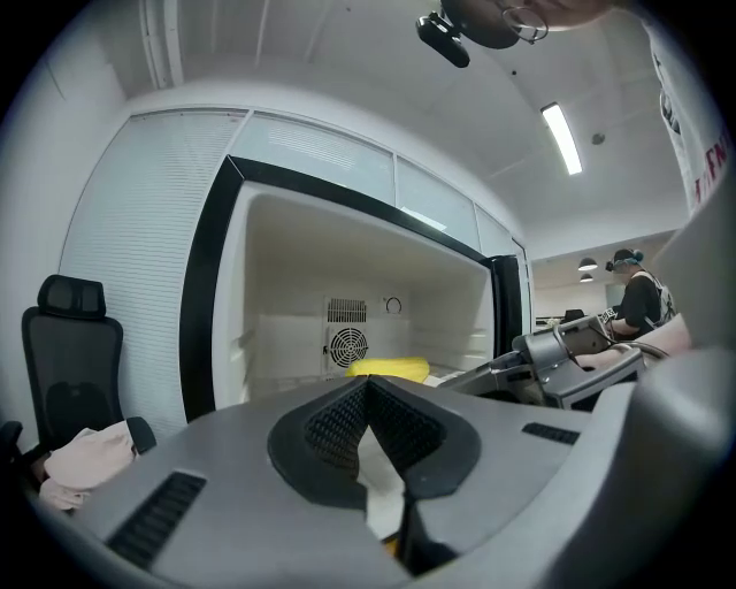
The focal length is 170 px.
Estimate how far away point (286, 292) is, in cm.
28.3
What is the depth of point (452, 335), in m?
0.319
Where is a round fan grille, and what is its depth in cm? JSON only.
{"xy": [345, 344], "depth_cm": 32.5}
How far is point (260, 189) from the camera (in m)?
0.098
